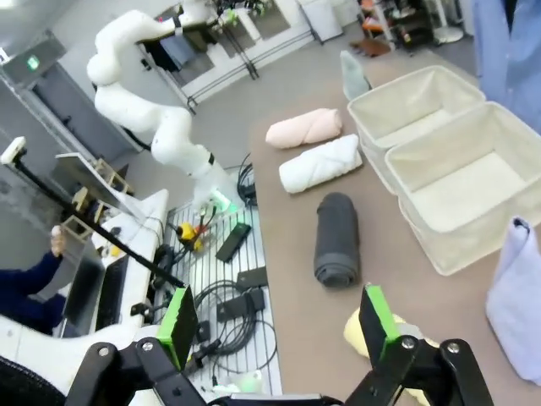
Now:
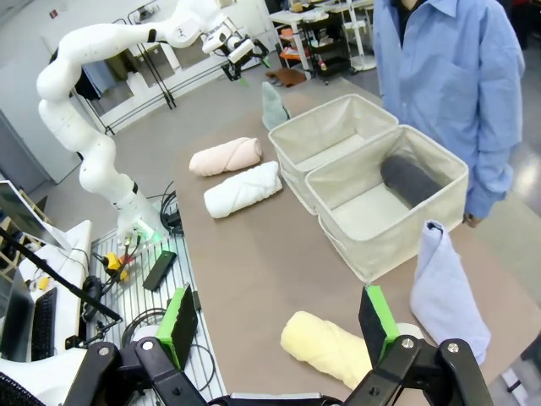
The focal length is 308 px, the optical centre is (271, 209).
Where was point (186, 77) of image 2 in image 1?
[267, 48]
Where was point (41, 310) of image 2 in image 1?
[111, 277]
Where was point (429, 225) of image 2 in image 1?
[516, 222]
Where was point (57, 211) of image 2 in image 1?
[138, 178]
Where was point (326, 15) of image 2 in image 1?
out of view
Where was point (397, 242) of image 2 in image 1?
[480, 234]
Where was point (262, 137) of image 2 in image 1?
[343, 108]
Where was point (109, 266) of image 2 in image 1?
[183, 236]
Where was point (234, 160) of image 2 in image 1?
[312, 132]
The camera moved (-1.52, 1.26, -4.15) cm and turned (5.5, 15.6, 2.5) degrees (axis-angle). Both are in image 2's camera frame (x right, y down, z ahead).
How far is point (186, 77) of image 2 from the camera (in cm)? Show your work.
In image 1: (267, 48)
Lens distortion: too large to triangulate
Estimated depth ≈ 403.4 cm
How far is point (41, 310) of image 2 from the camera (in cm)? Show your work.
In image 1: (111, 277)
Lens distortion: too large to triangulate
Estimated depth ≈ 90.6 cm
